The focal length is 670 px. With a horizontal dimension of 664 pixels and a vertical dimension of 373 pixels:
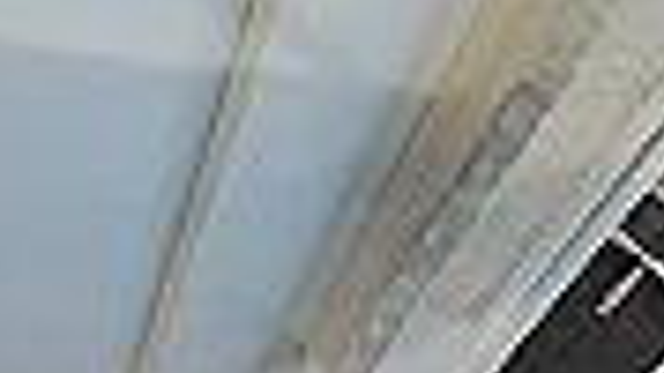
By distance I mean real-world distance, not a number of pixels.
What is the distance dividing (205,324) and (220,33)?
0.103 metres

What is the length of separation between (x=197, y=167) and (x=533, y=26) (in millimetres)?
86

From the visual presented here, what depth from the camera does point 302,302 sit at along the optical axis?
0.232 m

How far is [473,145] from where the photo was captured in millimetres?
176

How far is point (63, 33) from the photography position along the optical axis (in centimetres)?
10.4

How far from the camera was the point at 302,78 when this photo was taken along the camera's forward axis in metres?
0.150

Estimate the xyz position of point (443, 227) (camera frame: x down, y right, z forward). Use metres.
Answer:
(0.012, 0.032, 0.187)

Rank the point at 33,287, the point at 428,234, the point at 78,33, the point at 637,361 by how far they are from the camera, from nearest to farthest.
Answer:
the point at 78,33 < the point at 33,287 < the point at 428,234 < the point at 637,361

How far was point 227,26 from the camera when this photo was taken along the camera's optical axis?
0.125 m

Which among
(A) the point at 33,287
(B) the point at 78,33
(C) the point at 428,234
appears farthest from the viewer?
(C) the point at 428,234

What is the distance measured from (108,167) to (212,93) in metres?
0.025

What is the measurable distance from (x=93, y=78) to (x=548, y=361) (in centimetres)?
173.8

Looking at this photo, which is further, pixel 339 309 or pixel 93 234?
pixel 339 309

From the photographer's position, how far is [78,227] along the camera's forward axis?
135mm

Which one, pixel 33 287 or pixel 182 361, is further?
pixel 182 361

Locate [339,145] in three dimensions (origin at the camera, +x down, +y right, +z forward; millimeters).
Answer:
(-11, 2, 178)

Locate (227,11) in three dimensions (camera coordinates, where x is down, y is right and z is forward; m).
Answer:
(-0.031, -0.019, 0.123)

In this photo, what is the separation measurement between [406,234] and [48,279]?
100 millimetres

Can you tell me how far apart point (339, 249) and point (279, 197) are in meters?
0.049

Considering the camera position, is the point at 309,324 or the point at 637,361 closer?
the point at 309,324

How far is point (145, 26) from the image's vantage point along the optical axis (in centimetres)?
11.3

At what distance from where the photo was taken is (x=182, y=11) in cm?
11.6

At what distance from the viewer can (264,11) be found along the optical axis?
12.9 centimetres
